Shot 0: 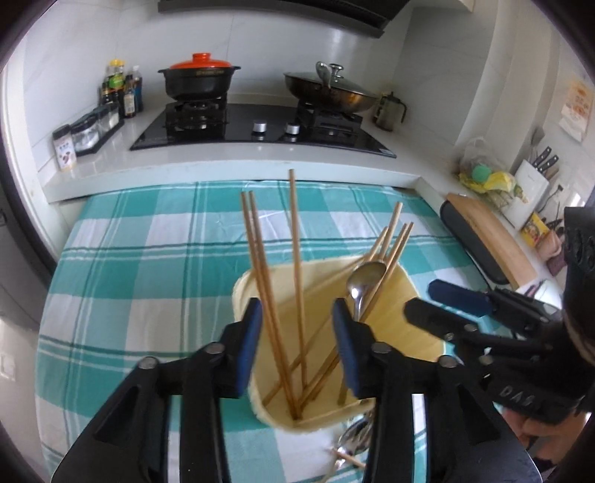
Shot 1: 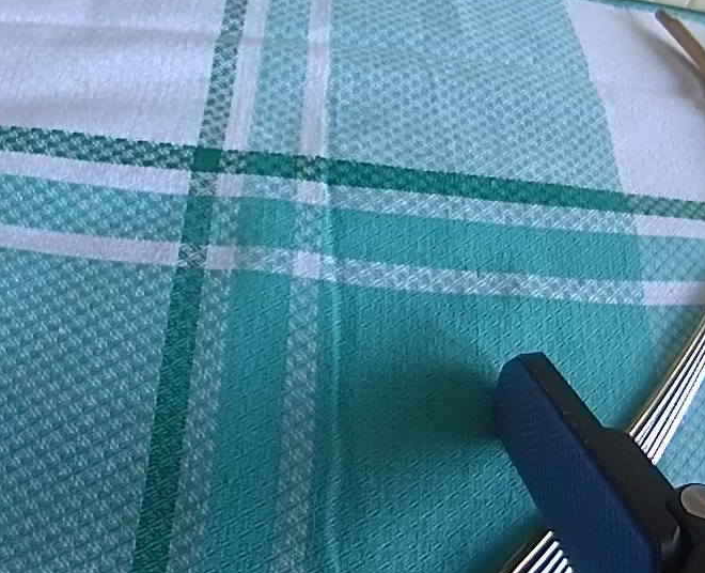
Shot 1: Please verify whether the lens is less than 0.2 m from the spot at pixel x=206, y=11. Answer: Yes.
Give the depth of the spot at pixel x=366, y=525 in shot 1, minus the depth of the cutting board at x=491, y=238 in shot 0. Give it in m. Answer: -0.294 m.
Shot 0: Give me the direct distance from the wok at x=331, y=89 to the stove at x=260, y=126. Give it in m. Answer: 0.224 m.
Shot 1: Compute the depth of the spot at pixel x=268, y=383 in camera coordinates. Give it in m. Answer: 0.114 m.
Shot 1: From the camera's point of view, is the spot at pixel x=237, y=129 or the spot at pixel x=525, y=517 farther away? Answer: The spot at pixel x=237, y=129.
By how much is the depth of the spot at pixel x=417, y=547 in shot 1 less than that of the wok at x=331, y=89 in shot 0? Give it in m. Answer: 0.410 m.
